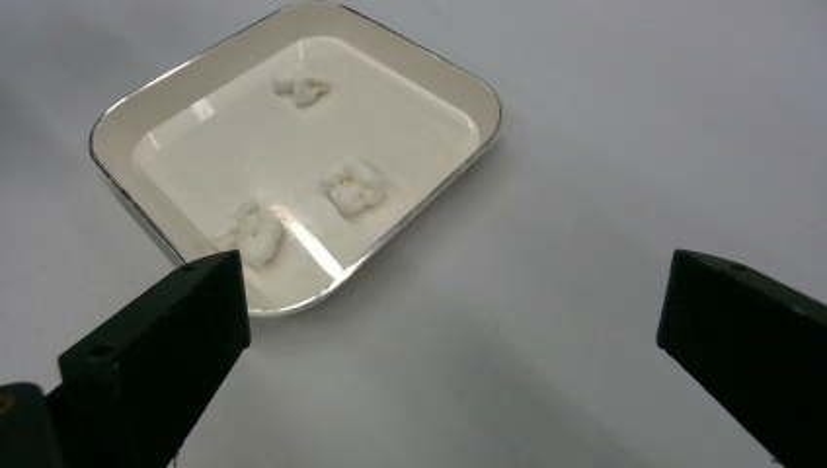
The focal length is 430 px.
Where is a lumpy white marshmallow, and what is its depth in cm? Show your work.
Position in the image: (352, 182)
Edges: (337, 164), (368, 205)
Span in the image = √((368 − 337)² + (205 − 164)²) = 51 px
Real span ≈ 2.2 cm
Distance from the camera = focal length × real span / span in the image = 430 × 2.2 / 51 = 18.5 cm
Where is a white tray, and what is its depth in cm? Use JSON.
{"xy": [205, 143], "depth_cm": 20.8}
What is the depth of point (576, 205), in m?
0.185
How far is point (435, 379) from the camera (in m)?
0.148
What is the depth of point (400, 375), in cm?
14.9
